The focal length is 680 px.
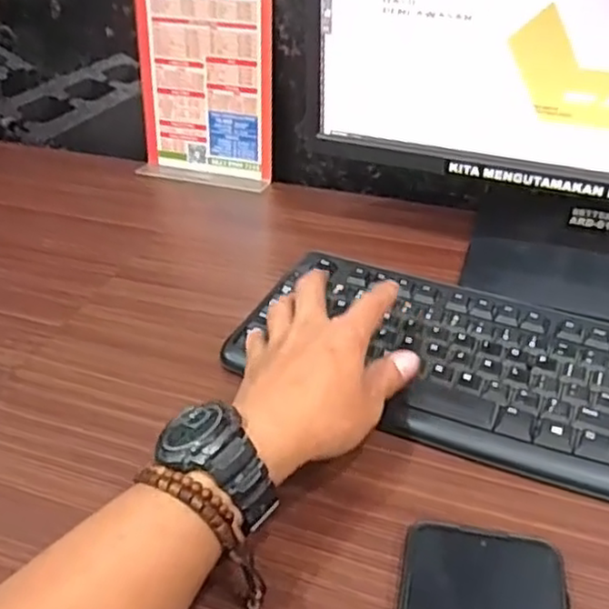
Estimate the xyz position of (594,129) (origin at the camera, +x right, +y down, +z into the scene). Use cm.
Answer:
(22.0, -13.3, 50.9)

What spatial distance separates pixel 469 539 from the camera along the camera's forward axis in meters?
0.365

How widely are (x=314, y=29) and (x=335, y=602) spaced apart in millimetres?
429

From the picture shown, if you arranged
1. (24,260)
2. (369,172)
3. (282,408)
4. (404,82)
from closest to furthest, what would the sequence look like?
(282,408), (404,82), (24,260), (369,172)

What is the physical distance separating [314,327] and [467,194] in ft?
1.200

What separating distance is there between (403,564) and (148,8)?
589 millimetres

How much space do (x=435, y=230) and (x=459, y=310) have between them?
14.5cm

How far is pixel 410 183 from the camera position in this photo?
0.718 metres

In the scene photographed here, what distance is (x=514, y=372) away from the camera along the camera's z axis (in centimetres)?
45.7

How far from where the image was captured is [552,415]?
1.396 ft

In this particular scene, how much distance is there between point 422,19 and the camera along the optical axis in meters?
0.518

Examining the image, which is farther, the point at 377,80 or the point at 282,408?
the point at 377,80

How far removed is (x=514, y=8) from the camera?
489 mm

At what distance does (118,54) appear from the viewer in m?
0.744

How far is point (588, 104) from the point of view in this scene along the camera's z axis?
501 mm

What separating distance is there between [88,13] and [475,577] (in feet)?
2.207

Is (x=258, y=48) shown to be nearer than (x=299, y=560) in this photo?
No

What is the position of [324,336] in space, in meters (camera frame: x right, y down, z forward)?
(0.012, 0.018, 0.398)

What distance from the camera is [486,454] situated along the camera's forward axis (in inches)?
16.24

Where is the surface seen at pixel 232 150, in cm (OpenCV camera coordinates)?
(-7.8, -16.8, 73.6)

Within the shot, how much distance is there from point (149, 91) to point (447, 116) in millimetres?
349

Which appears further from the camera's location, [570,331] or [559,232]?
[559,232]

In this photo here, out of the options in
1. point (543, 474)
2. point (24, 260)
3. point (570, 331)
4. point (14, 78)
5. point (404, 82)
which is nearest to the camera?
point (543, 474)
